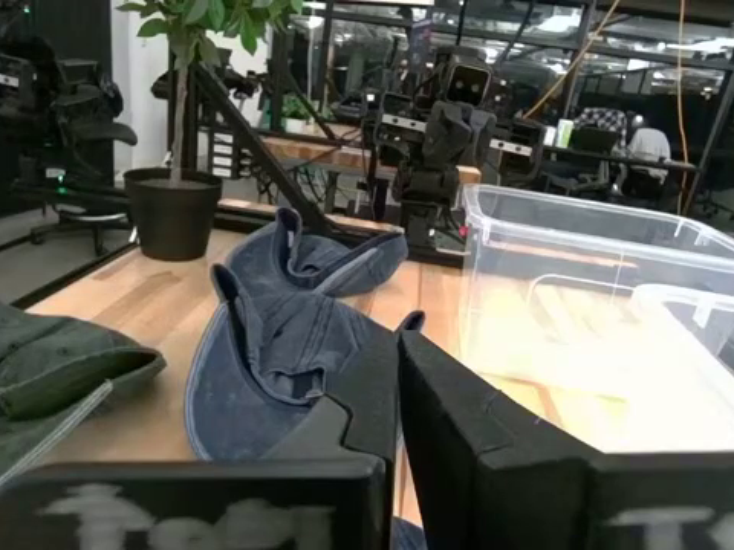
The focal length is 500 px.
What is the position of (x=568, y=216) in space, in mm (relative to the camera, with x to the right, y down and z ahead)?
(225, -66, 560)

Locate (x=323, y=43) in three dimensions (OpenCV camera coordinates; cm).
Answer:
(-27.5, -145.6, 310.9)

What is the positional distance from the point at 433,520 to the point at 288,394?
330 millimetres

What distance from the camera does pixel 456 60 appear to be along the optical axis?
57.7 cm

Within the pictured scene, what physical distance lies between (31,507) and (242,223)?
0.761m

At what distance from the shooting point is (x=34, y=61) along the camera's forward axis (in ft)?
2.150

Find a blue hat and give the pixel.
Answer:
(280, 332)

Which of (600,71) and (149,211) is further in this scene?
(600,71)

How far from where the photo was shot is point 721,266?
0.395 metres

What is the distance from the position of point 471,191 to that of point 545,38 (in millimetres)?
4264

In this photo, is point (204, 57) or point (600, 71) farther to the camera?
point (600, 71)

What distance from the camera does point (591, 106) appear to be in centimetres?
438.6

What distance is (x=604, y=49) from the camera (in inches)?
166.29

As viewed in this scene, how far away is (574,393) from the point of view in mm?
462

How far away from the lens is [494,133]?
0.567m

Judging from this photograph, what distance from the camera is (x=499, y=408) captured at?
0.070 meters

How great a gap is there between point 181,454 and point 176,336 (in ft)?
0.516

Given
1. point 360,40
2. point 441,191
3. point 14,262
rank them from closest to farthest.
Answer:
point 441,191, point 14,262, point 360,40
